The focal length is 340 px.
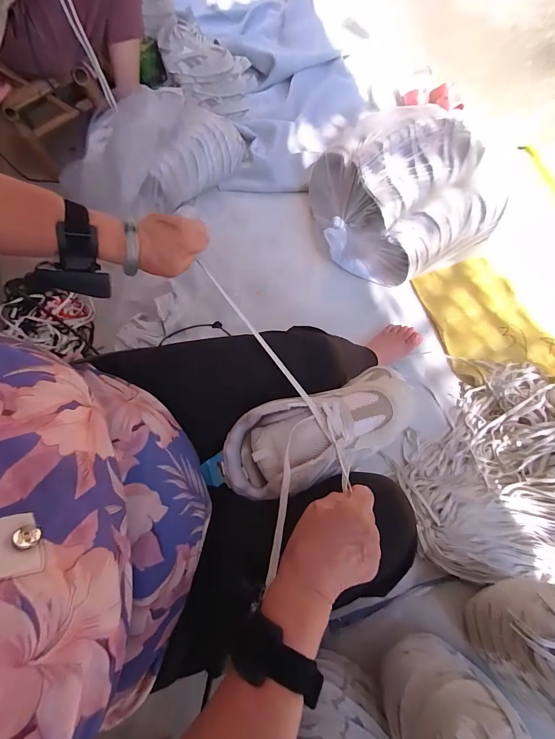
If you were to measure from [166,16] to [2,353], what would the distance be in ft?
4.454

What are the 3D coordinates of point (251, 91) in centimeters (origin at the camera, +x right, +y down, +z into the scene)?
(-9.5, -102.1, 124.5)

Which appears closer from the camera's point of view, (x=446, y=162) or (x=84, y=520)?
(x=84, y=520)

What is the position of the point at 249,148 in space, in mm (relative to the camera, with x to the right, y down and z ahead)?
(-87, -675, 1034)

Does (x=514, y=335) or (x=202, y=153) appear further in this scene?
(x=202, y=153)

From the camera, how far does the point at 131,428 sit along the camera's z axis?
0.311 m

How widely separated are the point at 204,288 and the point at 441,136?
66.9cm

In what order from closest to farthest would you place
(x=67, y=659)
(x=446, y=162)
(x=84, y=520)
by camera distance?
(x=67, y=659)
(x=84, y=520)
(x=446, y=162)

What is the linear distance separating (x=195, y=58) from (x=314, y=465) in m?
1.287

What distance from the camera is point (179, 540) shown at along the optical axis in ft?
0.982

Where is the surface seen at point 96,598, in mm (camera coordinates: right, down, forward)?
(-99, 125, 181)

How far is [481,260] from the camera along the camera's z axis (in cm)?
93.7

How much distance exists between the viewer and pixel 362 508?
30.0 centimetres

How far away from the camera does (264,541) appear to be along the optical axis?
1.224 feet

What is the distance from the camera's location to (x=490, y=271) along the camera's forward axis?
91.5cm

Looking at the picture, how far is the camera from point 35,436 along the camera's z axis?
0.637 feet

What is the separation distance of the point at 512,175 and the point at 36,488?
4.371 ft

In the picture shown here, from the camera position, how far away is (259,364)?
1.881ft

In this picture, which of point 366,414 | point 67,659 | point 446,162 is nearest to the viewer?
point 67,659

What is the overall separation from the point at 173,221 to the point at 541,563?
2.860 ft

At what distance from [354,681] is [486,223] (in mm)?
1041

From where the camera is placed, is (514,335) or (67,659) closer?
(67,659)

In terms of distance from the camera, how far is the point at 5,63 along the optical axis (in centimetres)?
89.0
